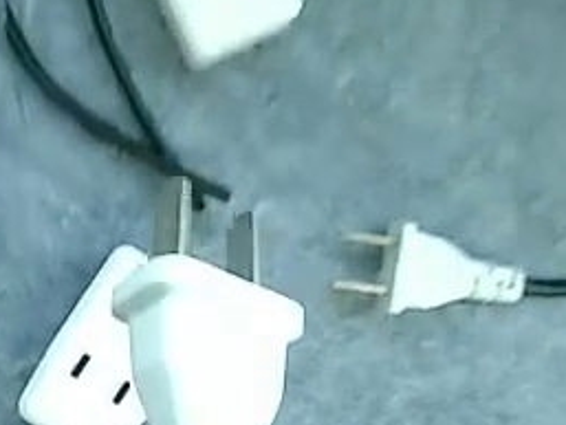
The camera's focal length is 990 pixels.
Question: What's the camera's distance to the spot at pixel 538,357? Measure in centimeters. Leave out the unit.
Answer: 27.1

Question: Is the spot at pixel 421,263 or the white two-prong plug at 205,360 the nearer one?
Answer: white two-prong plug at 205,360

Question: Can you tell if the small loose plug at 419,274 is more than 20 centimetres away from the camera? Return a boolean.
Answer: True

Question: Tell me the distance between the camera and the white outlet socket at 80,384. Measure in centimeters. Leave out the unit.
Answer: 23.3

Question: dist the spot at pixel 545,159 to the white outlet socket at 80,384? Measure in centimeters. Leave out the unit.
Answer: 13.5

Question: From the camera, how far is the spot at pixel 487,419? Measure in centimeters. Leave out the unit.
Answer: 26.9

